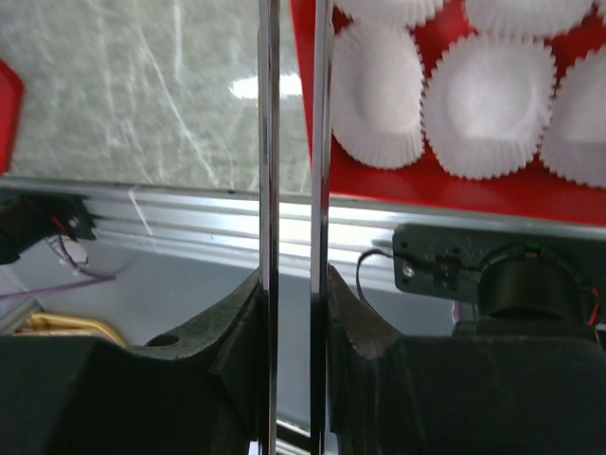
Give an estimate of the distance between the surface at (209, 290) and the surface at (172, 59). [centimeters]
28.2 centimeters
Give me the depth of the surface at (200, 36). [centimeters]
28.1 centimeters
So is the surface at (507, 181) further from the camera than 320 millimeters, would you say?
no
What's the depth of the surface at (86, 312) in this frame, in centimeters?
70.1 centimeters
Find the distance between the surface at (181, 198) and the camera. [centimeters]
39.8 centimeters
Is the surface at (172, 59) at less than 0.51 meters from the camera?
yes
